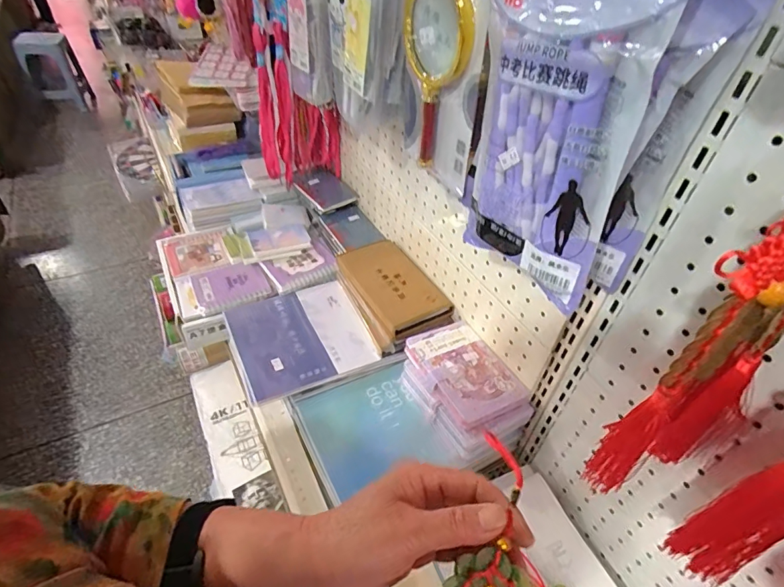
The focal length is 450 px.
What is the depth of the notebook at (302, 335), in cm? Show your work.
Edges: (234, 359), (361, 317)
Real size ≈ 20.3 cm
Apparent size = √((361 − 234)² + (359 − 317)²) = 134 px
Distance from the camera = focal length × real size ÷ apparent size = 450 × 20.3 ÷ 134 = 68.2 cm
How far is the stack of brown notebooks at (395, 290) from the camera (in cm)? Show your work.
Edges: (368, 245), (418, 333)
Real size ≈ 15.8 cm
Apparent size = √((418 − 368)² + (333 − 245)²) = 101 px
Distance from the camera = focal length × real size ÷ apparent size = 450 × 15.8 ÷ 101 = 70.4 cm
